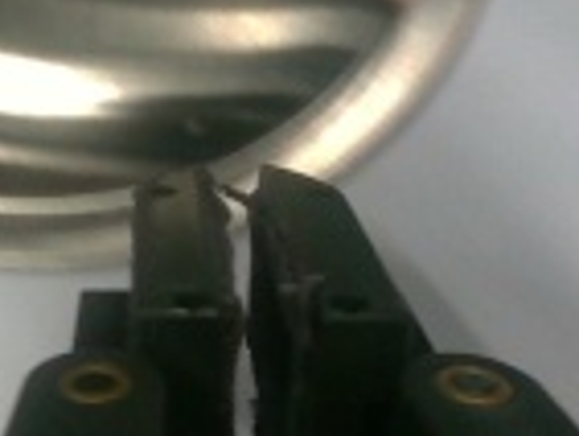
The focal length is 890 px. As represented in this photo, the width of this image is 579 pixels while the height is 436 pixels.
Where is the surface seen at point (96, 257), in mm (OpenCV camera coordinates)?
(-27, 5, 122)

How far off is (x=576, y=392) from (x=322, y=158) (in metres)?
0.050

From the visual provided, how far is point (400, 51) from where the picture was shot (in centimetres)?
14.2

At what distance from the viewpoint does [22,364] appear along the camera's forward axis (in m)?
0.128

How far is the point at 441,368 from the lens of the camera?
77mm

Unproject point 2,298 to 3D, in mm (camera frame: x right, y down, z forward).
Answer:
(-44, 12, 130)

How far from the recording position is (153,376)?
71 mm

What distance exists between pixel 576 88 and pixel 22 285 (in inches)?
3.72

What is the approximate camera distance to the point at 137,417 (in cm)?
6.6

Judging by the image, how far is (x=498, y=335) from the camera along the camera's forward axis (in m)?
0.140

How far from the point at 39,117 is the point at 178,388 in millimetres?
72

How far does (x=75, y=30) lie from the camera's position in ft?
0.456

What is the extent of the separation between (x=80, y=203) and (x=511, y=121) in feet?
0.232

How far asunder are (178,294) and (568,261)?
8.4 centimetres

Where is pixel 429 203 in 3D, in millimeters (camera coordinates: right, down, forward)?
(21, -2, 145)

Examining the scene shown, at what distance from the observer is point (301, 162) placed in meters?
0.135

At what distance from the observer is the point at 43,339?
0.419ft
